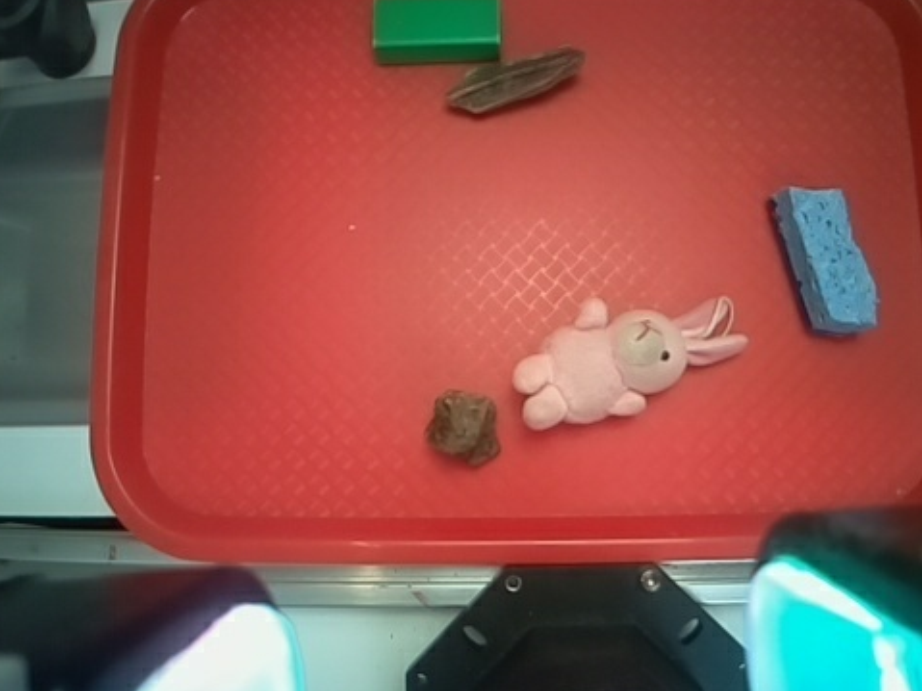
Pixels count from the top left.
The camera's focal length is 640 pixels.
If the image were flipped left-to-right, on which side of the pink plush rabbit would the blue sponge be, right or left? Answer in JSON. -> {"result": "left"}
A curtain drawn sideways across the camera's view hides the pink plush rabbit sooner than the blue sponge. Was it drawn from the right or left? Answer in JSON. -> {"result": "left"}
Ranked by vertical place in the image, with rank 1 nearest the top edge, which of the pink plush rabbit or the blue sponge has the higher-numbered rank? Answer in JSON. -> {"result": "the pink plush rabbit"}
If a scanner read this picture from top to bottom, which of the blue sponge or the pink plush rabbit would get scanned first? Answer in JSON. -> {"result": "the blue sponge"}
